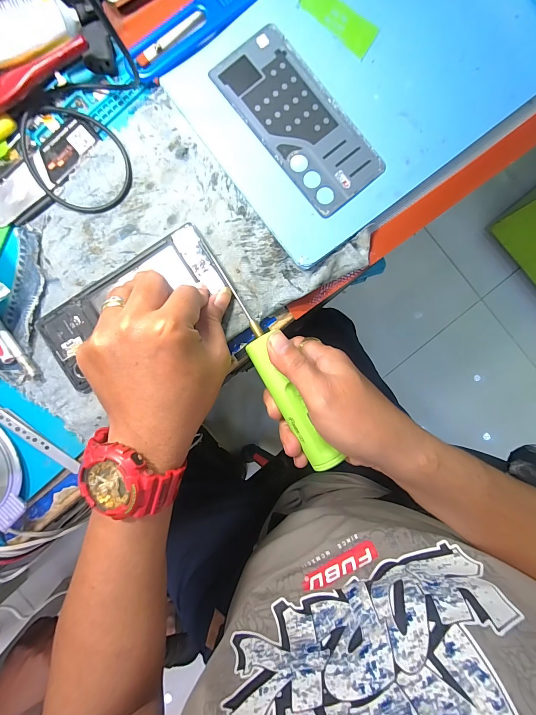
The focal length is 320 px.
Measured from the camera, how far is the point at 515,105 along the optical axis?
0.281 meters

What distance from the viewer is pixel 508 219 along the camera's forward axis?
3.190 feet

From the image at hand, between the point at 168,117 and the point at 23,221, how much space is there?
0.154 m

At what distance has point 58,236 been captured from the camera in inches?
11.15

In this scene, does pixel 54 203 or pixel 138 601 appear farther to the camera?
pixel 54 203

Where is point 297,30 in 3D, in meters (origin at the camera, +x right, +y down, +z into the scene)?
(0.026, -0.282, 0.278)

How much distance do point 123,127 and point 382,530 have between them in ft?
1.416

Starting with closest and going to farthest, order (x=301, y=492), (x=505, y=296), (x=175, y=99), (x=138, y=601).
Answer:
(x=138, y=601), (x=175, y=99), (x=301, y=492), (x=505, y=296)

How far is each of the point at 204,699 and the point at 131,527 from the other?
14.4cm

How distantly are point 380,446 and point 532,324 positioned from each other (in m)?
1.180

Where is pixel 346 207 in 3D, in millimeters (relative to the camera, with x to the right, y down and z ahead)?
(68, -130, 280)

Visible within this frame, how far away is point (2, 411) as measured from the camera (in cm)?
27.7

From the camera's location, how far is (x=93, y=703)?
0.751ft

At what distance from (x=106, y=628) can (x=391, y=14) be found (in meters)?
0.538

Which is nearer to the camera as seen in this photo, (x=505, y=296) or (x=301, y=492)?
(x=301, y=492)

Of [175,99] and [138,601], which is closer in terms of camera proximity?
[138,601]

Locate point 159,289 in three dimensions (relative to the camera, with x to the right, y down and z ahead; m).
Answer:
(-0.077, -0.048, 0.228)

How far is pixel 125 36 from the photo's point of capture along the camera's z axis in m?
0.292

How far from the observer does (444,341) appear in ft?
3.827

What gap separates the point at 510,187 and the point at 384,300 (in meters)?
0.547

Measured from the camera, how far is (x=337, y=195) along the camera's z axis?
0.279 m

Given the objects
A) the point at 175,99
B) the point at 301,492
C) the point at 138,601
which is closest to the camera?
the point at 138,601

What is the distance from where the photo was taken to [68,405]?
0.931 ft
